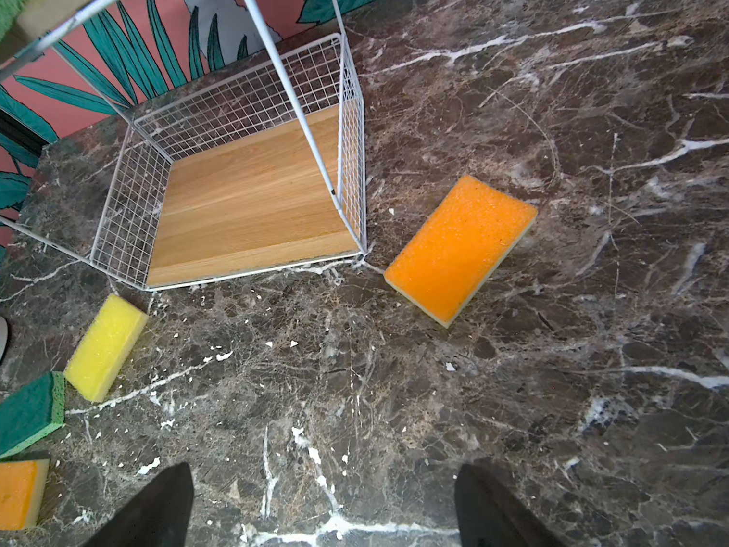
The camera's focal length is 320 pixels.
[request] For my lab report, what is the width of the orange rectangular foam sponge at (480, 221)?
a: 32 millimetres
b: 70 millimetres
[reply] b
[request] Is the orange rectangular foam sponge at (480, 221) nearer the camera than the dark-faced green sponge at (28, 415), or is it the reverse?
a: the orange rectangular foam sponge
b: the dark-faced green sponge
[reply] a
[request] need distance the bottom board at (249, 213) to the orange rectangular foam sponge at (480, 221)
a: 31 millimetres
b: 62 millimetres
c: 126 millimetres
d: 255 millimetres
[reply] d
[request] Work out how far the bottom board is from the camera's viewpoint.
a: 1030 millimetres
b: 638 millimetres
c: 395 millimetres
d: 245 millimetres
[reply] c
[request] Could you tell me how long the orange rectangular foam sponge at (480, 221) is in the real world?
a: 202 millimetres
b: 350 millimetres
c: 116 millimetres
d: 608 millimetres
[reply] c
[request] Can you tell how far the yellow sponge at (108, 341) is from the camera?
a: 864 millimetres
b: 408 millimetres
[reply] b
